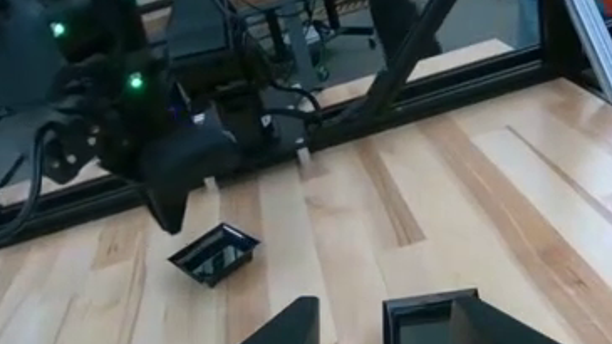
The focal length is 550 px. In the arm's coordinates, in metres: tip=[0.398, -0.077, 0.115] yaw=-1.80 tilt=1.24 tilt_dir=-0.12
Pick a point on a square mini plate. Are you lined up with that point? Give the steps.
Square mini plate: at (210, 259)
Spot straight below the gripper: below the image
Error right in the image ≈ -0.186 m
Error up in the image ≈ 0.272 m
Image right, in the arm's axes = (cos(yaw), sin(yaw)) = (cos(-1.80), sin(-1.80)) = (-0.227, -0.974)
Image up, in the arm's axes = (-sin(yaw), cos(yaw)) = (0.974, -0.227)
Move = error right × image right + error up × image up = -0.186 × (-0.227, -0.974) + 0.272 × (0.974, -0.227) = (0.307, 0.119) m
New position = tip + move = (0.398, -0.077) + (0.307, 0.119) = (0.705, 0.042) m
Length of the move = √(0.307² + 0.119²) = 0.329 m
Lined up (within 0.02 m)? 0.329 ≥ 0.02, so no
